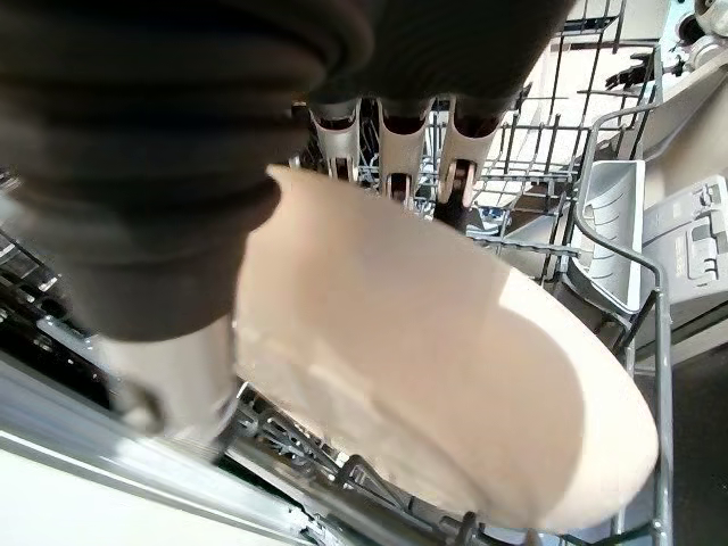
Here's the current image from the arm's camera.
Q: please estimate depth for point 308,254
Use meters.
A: Roughly 0.09 meters from the viewpoint.
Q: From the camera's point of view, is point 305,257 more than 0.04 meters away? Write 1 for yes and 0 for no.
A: 1
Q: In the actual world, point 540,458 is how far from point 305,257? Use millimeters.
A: It comes to 83 millimeters.
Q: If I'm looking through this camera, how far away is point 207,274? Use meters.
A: I'd estimate 0.06 meters.
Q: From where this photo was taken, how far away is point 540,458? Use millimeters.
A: 97 millimeters or so.
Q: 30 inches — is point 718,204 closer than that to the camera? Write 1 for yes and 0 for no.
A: 1
